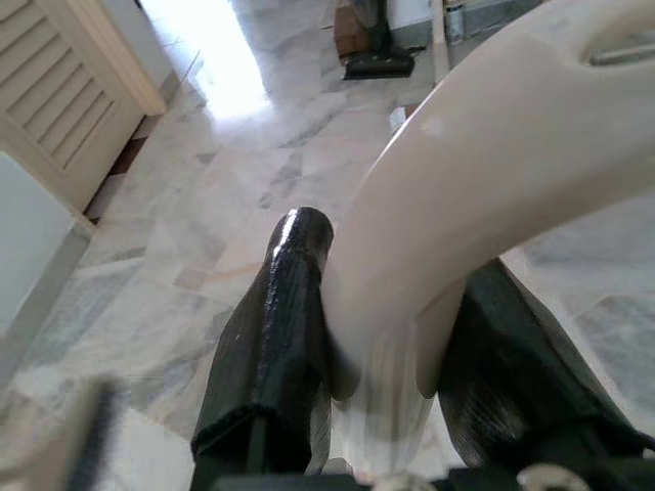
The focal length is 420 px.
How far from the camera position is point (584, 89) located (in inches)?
2.40

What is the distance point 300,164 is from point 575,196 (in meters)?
1.234

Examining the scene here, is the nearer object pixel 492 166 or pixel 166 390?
pixel 492 166

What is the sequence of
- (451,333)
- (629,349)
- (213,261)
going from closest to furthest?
1. (451,333)
2. (629,349)
3. (213,261)

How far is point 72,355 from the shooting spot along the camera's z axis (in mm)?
1047

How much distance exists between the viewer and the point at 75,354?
41.18 inches

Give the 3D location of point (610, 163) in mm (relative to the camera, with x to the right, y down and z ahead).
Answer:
(42, -11, 61)

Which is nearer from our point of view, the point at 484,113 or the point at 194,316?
the point at 484,113

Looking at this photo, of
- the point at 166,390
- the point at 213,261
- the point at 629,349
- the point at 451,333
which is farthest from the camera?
the point at 213,261

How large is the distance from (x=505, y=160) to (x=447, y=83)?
2.0 centimetres

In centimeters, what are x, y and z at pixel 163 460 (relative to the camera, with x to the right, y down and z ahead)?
(-32.7, 43.8, 81.7)

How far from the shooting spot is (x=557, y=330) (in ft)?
0.215

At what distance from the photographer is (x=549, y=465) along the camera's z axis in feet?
0.205

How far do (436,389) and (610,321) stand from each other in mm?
874

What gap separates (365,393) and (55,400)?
116.7 centimetres

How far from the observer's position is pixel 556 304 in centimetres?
81.5

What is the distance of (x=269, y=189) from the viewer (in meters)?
1.237

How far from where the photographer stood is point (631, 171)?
0.061 m

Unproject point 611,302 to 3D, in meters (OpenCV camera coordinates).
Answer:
(0.547, 0.120, 0.793)

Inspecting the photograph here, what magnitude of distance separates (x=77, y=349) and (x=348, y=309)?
47.90 inches

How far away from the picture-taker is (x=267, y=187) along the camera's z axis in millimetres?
1243

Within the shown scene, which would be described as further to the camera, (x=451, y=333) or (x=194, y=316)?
(x=194, y=316)

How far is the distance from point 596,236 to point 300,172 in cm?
77.7
